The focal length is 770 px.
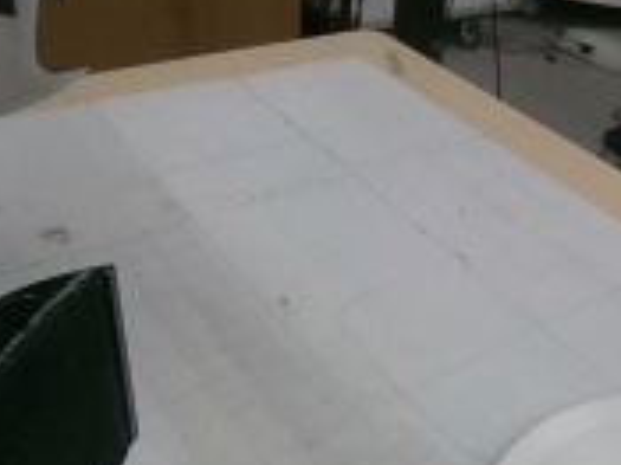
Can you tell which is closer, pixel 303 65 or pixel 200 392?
pixel 200 392

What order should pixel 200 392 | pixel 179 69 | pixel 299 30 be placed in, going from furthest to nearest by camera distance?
pixel 299 30 → pixel 179 69 → pixel 200 392

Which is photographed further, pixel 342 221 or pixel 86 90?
pixel 86 90

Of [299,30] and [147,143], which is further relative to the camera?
[299,30]

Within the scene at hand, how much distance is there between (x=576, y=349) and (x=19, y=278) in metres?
0.321

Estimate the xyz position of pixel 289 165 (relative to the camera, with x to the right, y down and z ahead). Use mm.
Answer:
(-14, -50, 583)

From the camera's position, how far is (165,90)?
0.688 meters

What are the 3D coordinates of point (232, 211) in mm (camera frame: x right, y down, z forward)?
(-51, -14, 530)

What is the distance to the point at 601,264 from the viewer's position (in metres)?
0.480

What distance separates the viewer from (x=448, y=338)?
1.385 feet

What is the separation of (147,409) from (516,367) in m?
0.189

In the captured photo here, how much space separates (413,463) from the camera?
1.151 feet

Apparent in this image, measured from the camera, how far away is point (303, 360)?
409 millimetres

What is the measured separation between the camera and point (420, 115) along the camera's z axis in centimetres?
66.3

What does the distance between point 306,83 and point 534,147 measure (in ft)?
0.694

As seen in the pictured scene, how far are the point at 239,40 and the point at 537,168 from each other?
1.750 m

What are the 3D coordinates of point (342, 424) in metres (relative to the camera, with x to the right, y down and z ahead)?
(0.016, 0.093, 0.371)

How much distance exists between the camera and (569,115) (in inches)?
90.65

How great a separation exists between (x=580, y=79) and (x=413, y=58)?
1.909m

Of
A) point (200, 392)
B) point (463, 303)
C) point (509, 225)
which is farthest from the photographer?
point (509, 225)

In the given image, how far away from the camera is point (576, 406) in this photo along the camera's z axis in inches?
14.24

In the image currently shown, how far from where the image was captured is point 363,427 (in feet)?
1.211

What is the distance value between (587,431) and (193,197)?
30.9 centimetres
